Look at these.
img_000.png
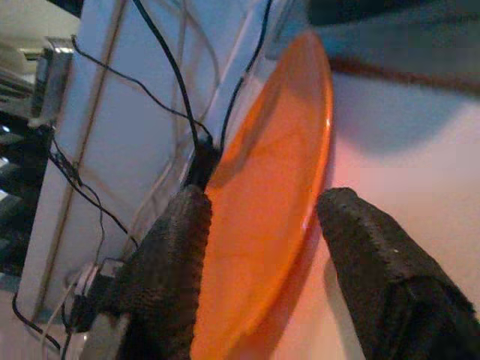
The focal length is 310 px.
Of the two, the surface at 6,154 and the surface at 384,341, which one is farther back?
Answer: the surface at 6,154
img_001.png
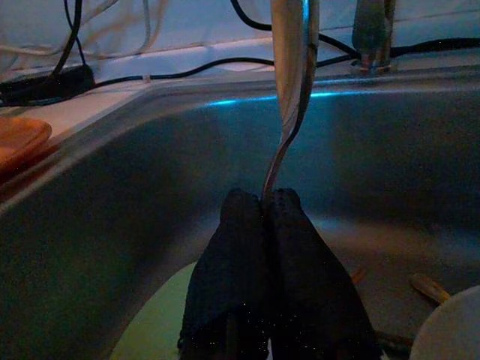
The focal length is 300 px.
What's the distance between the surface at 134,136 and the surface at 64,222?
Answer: roughly 4.1 inches
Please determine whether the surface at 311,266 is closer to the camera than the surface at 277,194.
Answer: yes
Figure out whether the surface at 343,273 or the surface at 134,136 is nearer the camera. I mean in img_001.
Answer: the surface at 343,273
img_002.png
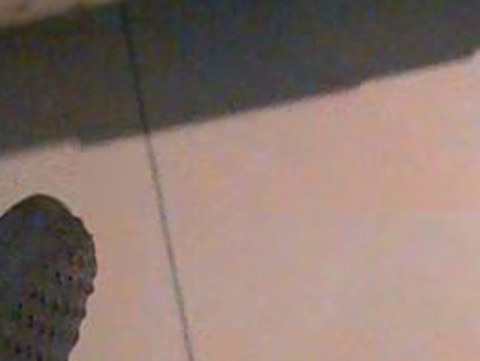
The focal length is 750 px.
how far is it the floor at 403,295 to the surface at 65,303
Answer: roughly 23.9 inches
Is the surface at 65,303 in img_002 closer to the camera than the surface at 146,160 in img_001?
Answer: yes
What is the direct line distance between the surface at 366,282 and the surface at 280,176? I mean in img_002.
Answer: roughly 5.0 inches
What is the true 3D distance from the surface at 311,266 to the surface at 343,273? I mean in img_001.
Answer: roughly 0.3 inches
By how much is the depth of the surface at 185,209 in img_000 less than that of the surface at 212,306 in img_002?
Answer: 23.5 inches
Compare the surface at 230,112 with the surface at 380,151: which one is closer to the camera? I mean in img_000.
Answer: the surface at 380,151
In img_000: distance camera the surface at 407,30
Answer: roughly 4.8 inches
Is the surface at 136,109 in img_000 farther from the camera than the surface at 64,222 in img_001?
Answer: yes
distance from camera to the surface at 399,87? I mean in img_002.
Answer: roughly 28.1 inches
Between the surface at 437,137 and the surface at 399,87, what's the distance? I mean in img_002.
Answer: roughly 2.4 inches
